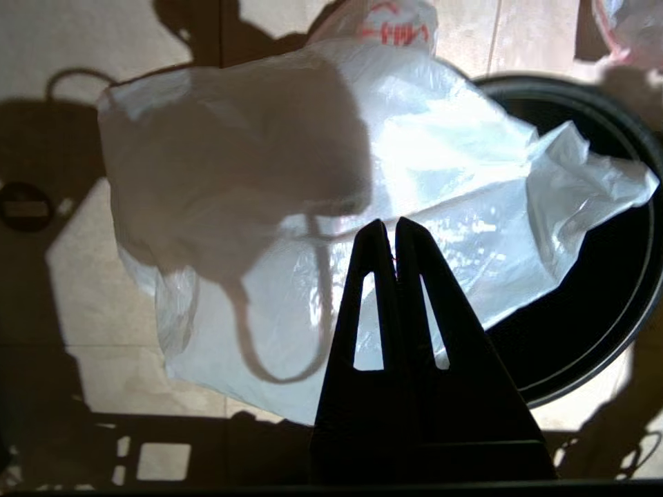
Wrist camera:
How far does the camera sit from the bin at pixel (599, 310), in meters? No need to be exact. 0.36m
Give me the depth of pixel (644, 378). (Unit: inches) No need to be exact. 26in
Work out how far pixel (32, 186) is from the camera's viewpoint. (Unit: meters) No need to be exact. 0.52m
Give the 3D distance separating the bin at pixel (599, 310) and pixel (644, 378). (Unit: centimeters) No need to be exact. 43cm
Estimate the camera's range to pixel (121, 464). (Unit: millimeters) 649mm
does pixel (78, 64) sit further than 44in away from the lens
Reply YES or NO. NO
